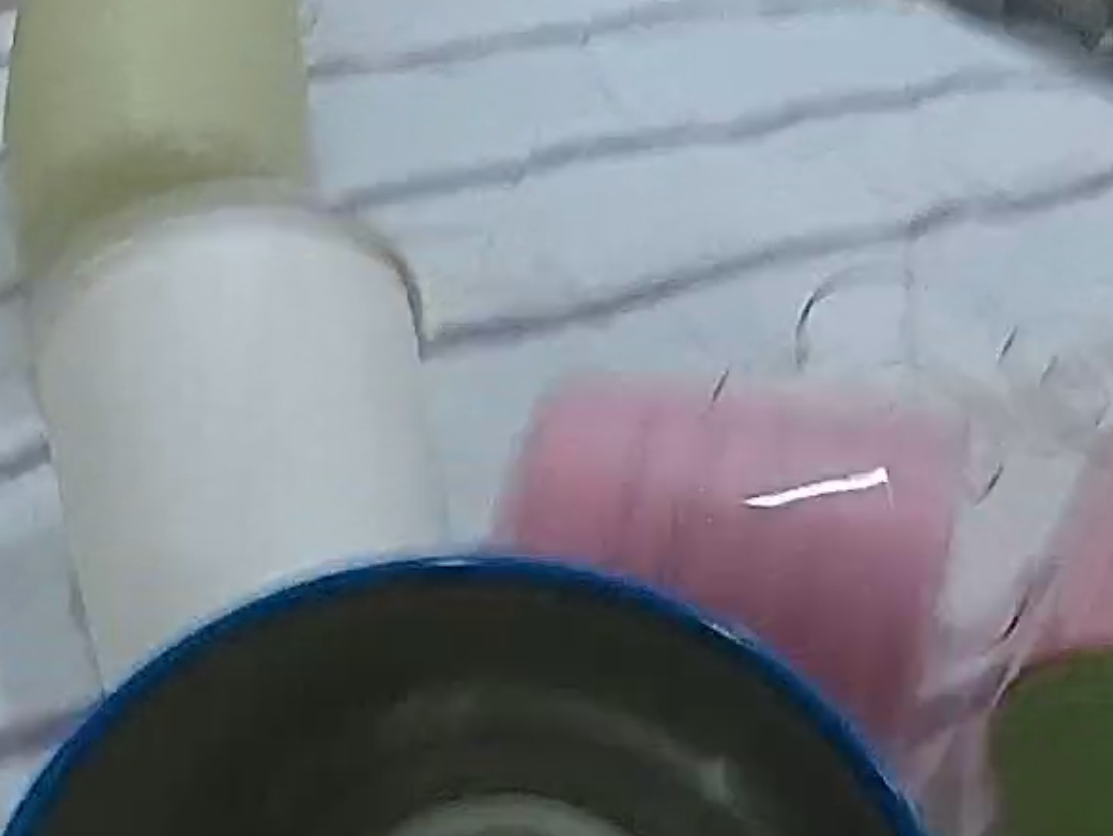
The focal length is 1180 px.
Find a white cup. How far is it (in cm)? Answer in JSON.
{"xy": [228, 393], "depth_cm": 16.8}
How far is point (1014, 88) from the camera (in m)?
0.362
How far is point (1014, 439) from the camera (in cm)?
25.5
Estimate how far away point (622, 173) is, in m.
0.314
